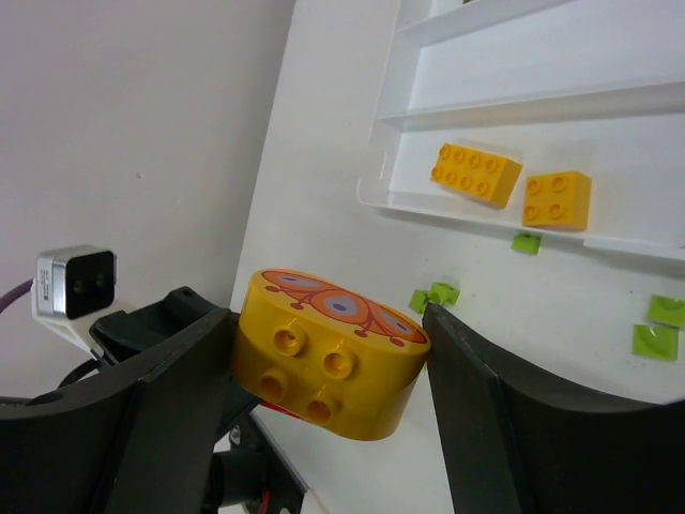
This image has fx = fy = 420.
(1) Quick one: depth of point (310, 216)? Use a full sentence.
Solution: The distance from the camera to point (310, 216) is 53.1 cm.
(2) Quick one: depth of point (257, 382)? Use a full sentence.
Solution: The distance from the camera to point (257, 382) is 12.2 cm.
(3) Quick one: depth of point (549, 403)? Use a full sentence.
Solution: The distance from the camera to point (549, 403) is 6.4 cm.
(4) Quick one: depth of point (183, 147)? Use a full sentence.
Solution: The distance from the camera to point (183, 147) is 68.8 cm.
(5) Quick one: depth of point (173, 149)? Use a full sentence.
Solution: The distance from the camera to point (173, 149) is 68.1 cm.
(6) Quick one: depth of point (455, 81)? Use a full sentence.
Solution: The distance from the camera to point (455, 81) is 35.4 cm.
